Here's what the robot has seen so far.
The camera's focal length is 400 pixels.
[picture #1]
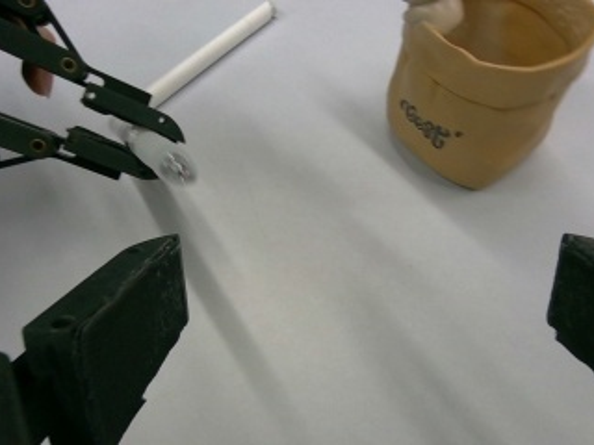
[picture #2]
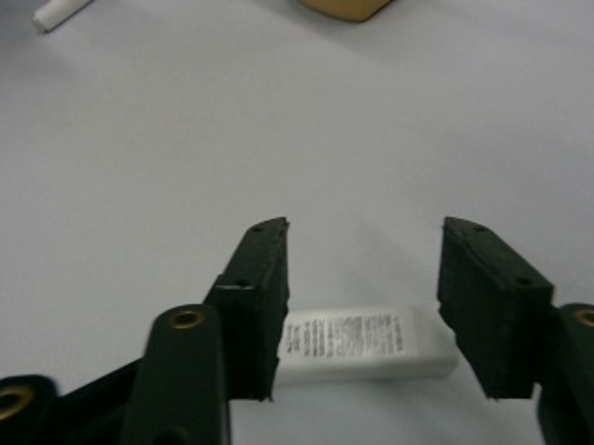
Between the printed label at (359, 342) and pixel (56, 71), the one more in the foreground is the printed label at (359, 342).
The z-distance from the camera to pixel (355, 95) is 20.5cm.
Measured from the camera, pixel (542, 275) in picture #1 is 17.8cm away.
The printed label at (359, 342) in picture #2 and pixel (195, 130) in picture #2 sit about 14.2cm from each other.
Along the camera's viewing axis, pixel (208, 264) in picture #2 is 16.8cm out.
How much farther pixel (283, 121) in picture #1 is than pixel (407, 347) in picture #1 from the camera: 8.1cm.
